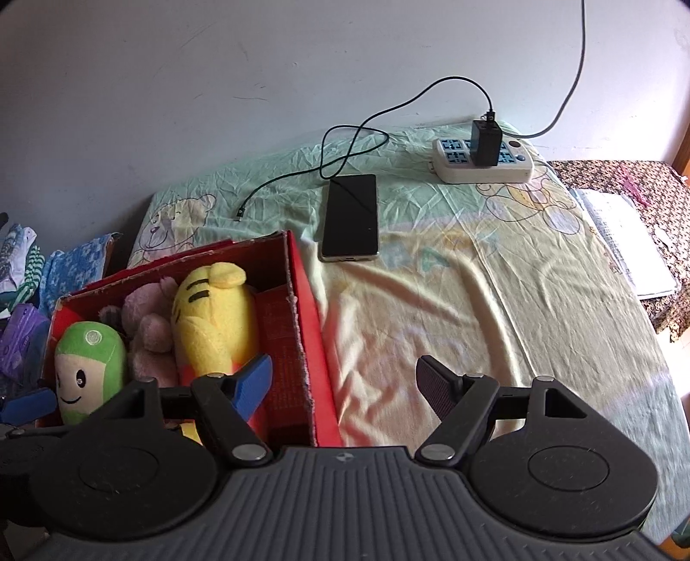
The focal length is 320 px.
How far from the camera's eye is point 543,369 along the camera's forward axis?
0.296 metres

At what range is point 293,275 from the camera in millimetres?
243

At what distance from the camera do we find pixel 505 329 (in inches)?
12.87

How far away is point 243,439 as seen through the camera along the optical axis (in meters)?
0.061

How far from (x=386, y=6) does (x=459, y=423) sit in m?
0.570

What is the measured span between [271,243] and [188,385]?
0.136 meters

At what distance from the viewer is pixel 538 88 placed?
20.24 inches

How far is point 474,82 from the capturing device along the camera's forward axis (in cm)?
50.4

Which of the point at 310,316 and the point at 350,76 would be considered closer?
the point at 310,316

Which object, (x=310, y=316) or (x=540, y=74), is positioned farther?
(x=540, y=74)

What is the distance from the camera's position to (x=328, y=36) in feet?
1.362

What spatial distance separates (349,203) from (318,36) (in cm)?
29.3

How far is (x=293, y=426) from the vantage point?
0.219m

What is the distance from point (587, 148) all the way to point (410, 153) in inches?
23.11

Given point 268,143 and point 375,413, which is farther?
point 268,143

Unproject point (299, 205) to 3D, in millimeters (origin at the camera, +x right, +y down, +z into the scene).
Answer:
(-70, -114, 475)

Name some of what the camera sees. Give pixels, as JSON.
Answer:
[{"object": "notebook", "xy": [625, 246]}]

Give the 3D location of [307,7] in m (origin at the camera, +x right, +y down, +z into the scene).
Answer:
(-0.060, -0.427, 0.365)
